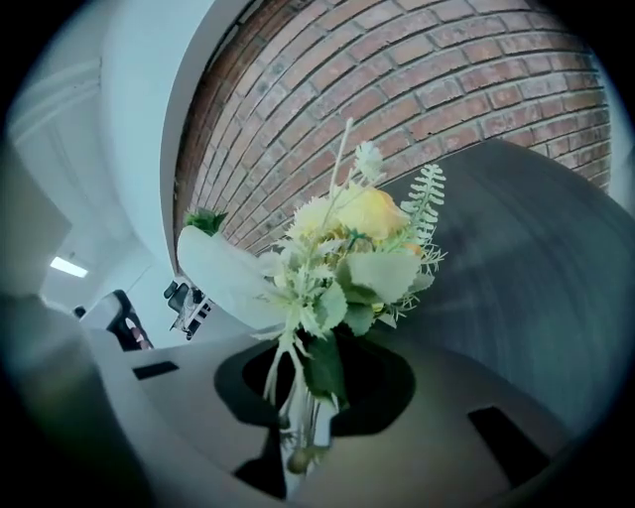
Which is closest to the camera between the point at (242, 199) and the point at (263, 130)?
the point at (263, 130)
Estimate depth: the point at (313, 183). Give it in inches.
approximately 18.2 inches
what depth is the point at (205, 252) at
Give it in inches.
approximately 6.4 inches
The point at (242, 199) from the point at (263, 130), distance, in inches?
approximately 12.7 inches
Determine whether the point at (421, 131) or the point at (200, 215) is closer to the camera.
the point at (421, 131)
